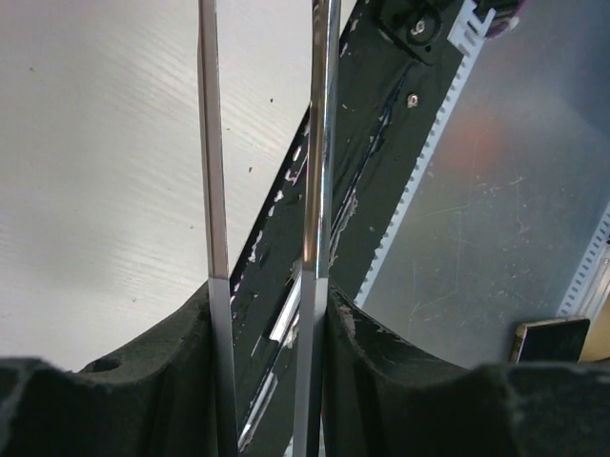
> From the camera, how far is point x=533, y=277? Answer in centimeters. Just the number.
51.5
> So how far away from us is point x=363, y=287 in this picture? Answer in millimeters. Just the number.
370
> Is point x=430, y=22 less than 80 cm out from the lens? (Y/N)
Y.
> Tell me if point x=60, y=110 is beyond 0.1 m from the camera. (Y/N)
Y.
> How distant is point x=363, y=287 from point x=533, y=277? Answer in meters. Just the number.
0.267
